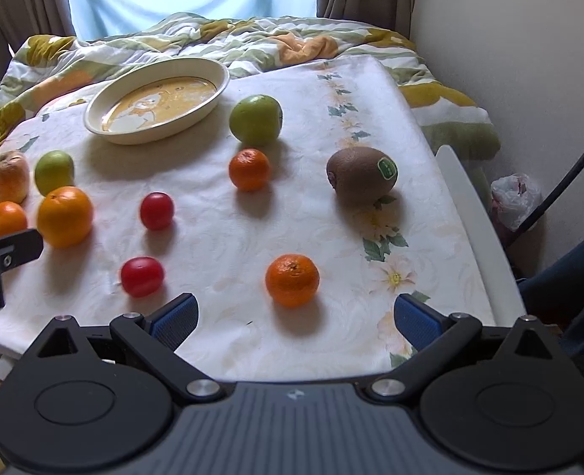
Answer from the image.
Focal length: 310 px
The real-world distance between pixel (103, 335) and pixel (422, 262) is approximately 21.4cm.
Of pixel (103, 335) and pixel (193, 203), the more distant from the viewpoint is pixel (193, 203).
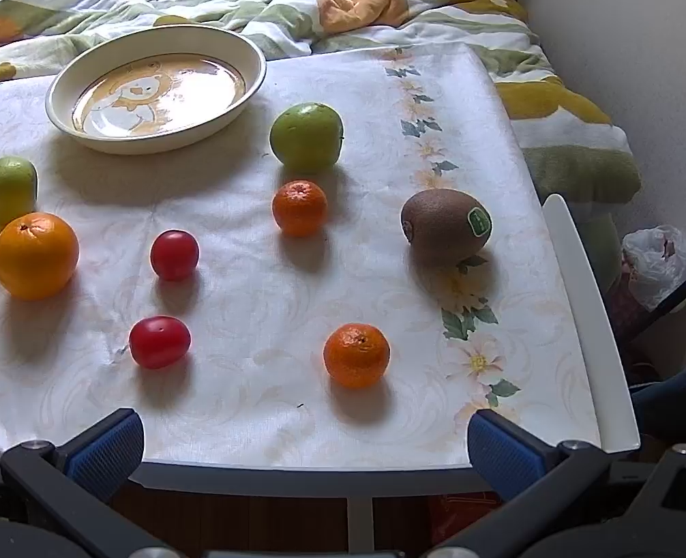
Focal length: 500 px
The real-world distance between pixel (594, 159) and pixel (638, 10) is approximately 47.2cm.
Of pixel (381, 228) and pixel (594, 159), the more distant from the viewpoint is pixel (594, 159).
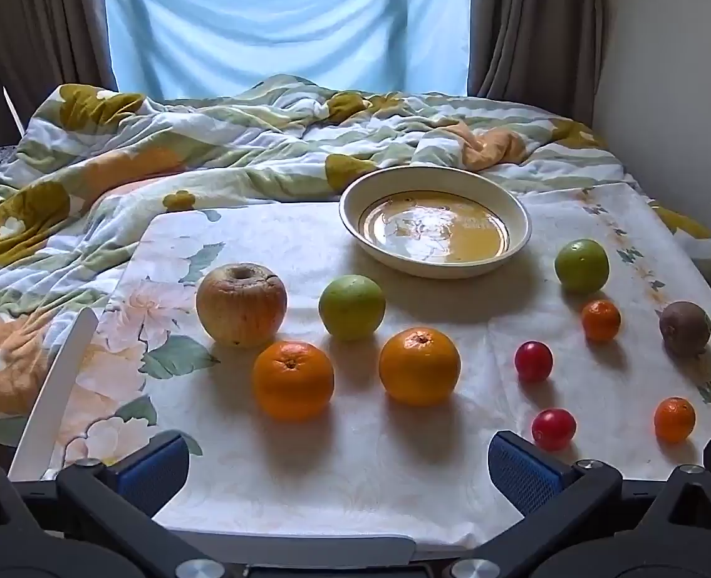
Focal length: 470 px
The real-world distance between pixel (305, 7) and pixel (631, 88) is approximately 108.2cm.
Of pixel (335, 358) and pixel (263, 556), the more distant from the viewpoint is pixel (335, 358).
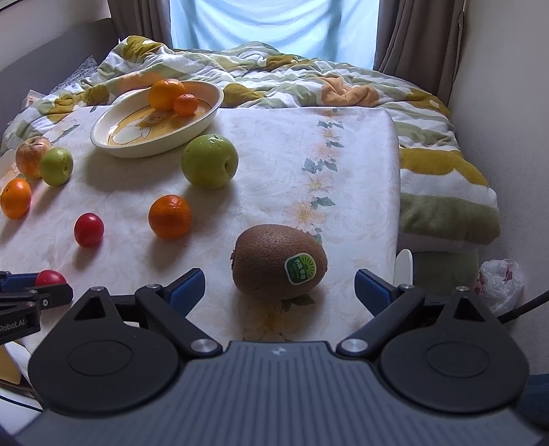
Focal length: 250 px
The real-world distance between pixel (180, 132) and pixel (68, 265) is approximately 18.4cm.
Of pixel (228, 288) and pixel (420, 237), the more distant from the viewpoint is pixel (420, 237).
